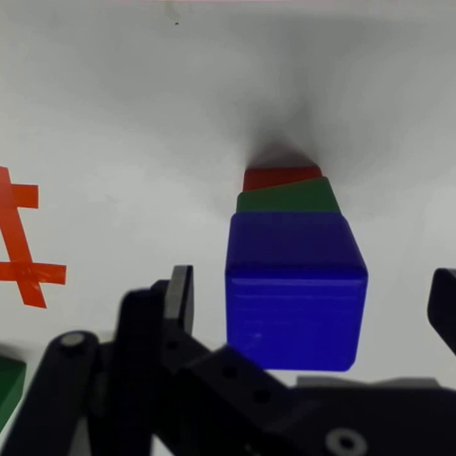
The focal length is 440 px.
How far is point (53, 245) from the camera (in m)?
0.330
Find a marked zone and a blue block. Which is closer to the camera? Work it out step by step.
Marked zone: at (14, 229), depth: about 32.5 cm
Blue block: at (296, 289), depth: about 15.2 cm
Depths: 15.2 < 32.5
Closer to the camera: blue block
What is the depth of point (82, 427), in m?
0.083
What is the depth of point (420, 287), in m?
0.328
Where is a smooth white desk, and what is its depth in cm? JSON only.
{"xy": [111, 114], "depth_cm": 27.9}
